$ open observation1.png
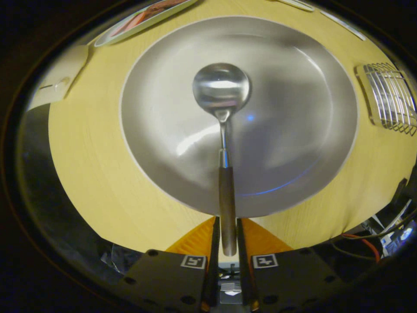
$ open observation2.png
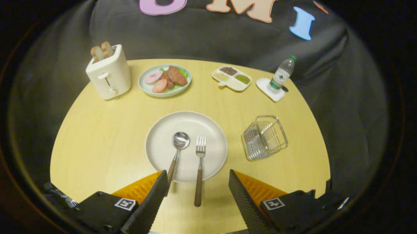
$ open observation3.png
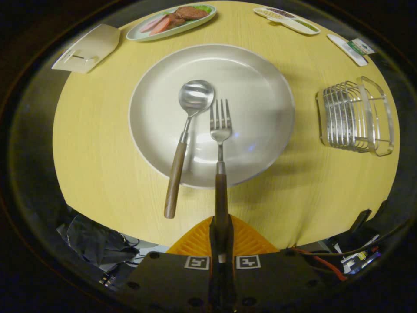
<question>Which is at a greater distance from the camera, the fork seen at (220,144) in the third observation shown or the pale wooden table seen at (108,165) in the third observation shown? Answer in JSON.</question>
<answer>{"result": "pale wooden table"}</answer>
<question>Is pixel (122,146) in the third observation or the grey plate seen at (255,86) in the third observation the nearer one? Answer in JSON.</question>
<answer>{"result": "grey plate seen at (255,86) in the third observation"}</answer>
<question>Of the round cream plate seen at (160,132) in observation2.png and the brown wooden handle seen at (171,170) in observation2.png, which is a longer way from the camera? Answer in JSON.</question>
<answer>{"result": "round cream plate"}</answer>
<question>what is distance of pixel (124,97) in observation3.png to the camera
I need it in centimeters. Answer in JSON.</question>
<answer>{"result_cm": 18.7}</answer>
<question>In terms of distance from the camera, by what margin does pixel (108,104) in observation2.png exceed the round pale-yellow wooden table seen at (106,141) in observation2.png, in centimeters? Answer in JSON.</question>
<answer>{"result_cm": 7.5}</answer>
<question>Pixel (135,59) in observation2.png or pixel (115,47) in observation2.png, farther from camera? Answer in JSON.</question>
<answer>{"result": "pixel (135,59) in observation2.png"}</answer>
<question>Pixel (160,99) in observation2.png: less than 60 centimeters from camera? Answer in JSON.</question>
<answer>{"result": true}</answer>
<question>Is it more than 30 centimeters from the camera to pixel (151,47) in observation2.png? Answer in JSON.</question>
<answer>{"result": true}</answer>
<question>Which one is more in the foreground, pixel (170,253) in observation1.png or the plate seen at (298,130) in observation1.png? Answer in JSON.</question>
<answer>{"result": "pixel (170,253) in observation1.png"}</answer>
